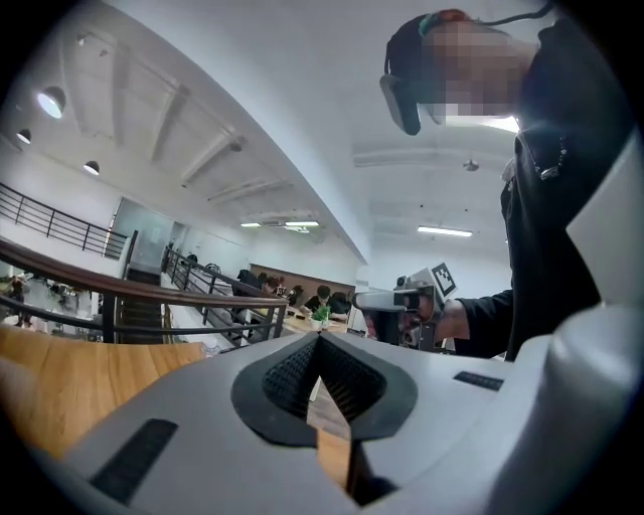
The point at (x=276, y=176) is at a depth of 132.5 inches.
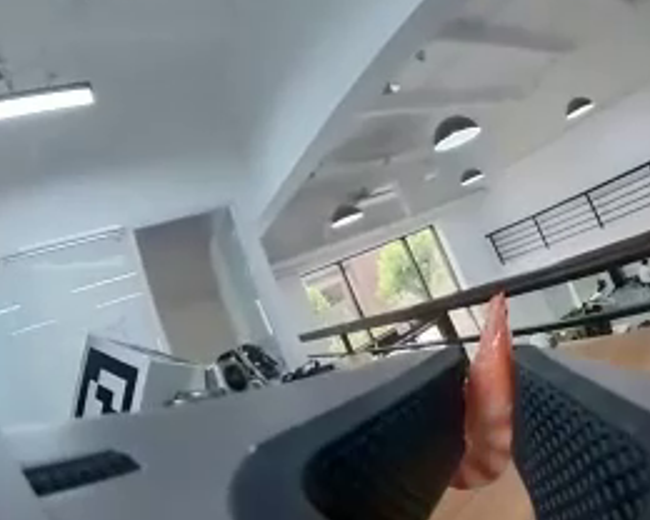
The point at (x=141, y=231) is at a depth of 137.7 inches.
